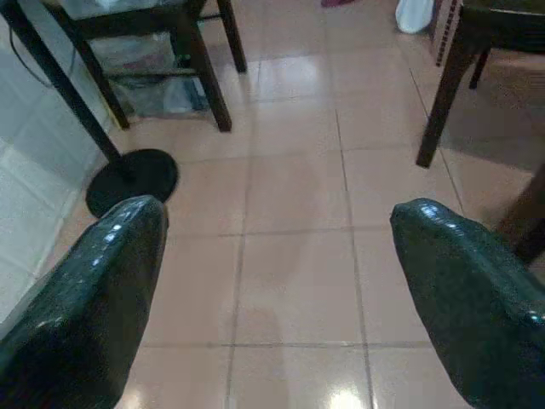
**What's the distance to the spot at x=458, y=179 from the camera position?
A: 88.4 centimetres B: 52.3 centimetres C: 149.7 centimetres D: 30.9 centimetres**
A

**Please tell me the depth of the spot at x=58, y=73 as seen from the camera.
A: 200.5 centimetres B: 77.8 centimetres C: 124.9 centimetres D: 322.0 centimetres**
B

**Report the depth value at the spot at x=197, y=102.
A: 207.9 centimetres B: 362.2 centimetres C: 119.4 centimetres D: 68.5 centimetres**
C

**distance the spot at x=419, y=79 and the spot at x=458, y=179
A: 22.2 centimetres B: 83.6 centimetres C: 11.5 centimetres D: 43.1 centimetres**
D

**How far would I have to move to get from the spot at x=52, y=193 to the spot at x=197, y=102 in a straight line?
A: 53.0 centimetres B: 25.5 centimetres**
A

**Distance from the spot at x=58, y=73 to the spot at x=283, y=176?
A: 26.1 centimetres B: 39.4 centimetres C: 59.3 centimetres**
C

